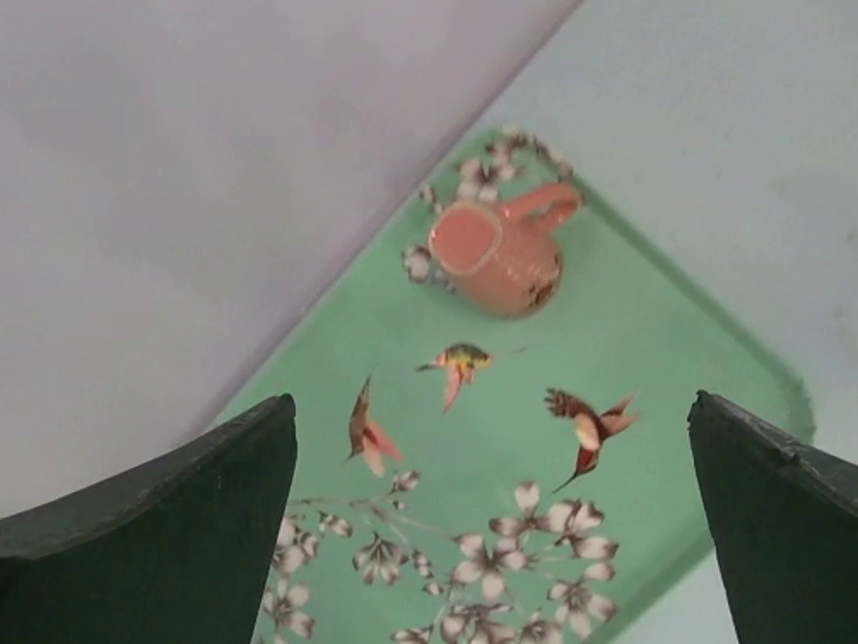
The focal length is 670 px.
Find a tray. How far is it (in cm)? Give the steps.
Location: (436, 556)
Opposite edges: (290, 336), (611, 638)
Apparent size = sqrt((611 - 290)**2 + (638 - 336)**2) = 441 px
Real size ~ 31.6 cm
Distance from the camera = focal length * real size / apparent size = 670 * 31.6 / 441 = 48.0 cm
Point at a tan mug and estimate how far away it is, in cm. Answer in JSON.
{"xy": [498, 250], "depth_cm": 37.6}
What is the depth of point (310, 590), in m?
0.49
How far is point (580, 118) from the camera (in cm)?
46.3
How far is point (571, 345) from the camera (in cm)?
44.1
